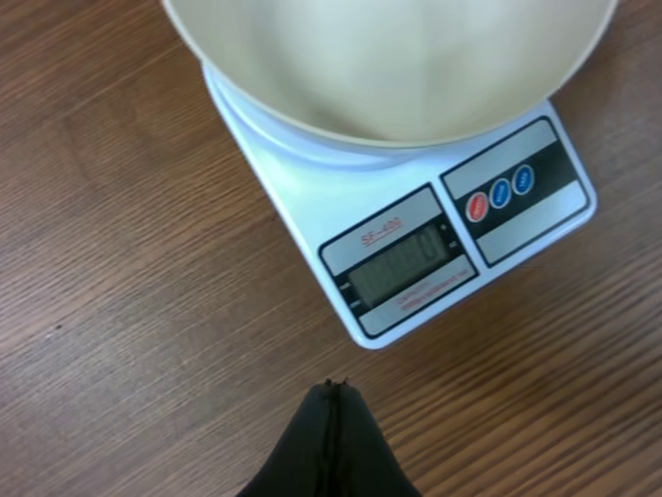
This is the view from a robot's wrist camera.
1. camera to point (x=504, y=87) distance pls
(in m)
0.185 m.
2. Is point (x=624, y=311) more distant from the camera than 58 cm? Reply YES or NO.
NO.
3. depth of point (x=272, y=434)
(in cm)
24.2 cm.
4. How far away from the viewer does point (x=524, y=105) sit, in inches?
5.9 in.
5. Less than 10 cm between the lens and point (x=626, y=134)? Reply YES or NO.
NO.
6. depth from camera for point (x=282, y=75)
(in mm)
208 mm.
